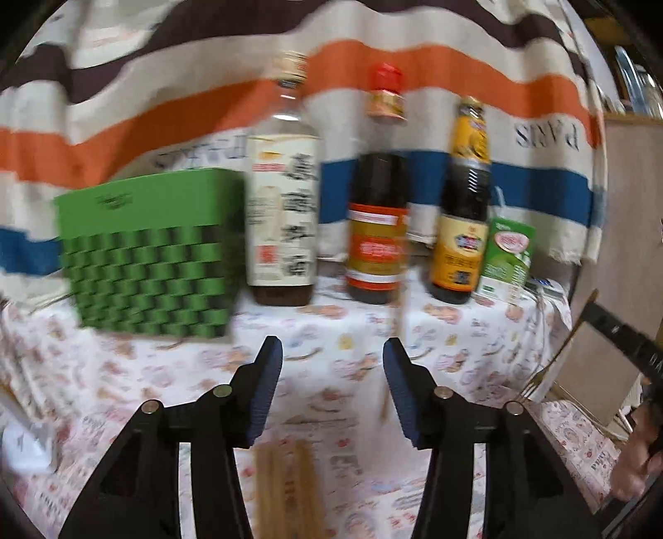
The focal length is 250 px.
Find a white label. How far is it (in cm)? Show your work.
Position in the image: (284, 199)
Edge pixels: (246, 209), (317, 211)
Apparent span = √((317 − 246)² + (211 − 209)²) = 71 px
True span ≈ 6.4 cm
Depth = focal length × true span / apparent span = 250 × 6.4 / 71 = 22.5 cm
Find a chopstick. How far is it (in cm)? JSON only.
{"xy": [396, 317], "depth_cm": 24.4}
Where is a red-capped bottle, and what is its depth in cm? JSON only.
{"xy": [379, 199], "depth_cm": 23.3}
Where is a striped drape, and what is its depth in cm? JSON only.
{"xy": [414, 66], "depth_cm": 20.9}
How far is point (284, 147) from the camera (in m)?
0.195
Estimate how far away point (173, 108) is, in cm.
19.1
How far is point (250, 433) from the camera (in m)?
0.066
